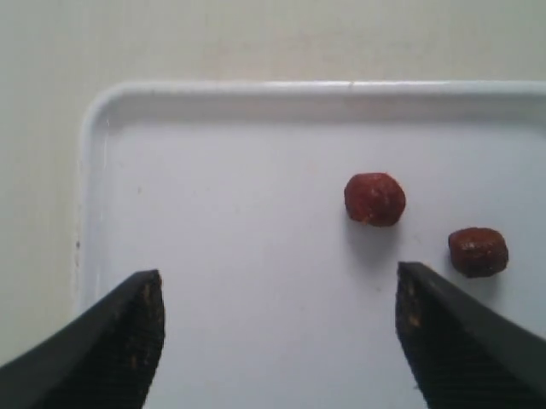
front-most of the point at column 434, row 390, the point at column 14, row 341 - the point at column 434, row 390
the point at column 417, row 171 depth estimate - 21.1 cm
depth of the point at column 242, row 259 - 22.1 cm
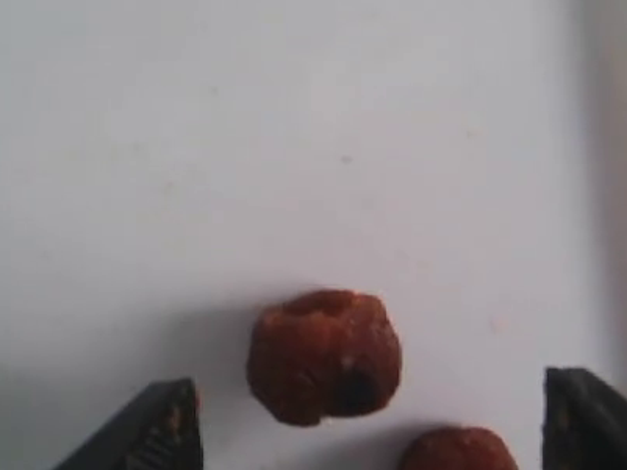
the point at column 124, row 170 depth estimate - 14.0 cm
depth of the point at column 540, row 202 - 14.5 cm
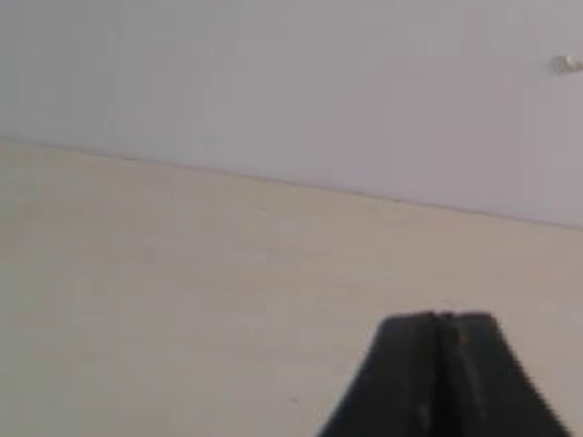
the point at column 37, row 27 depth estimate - 67.8 cm
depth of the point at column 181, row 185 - 69.9 cm
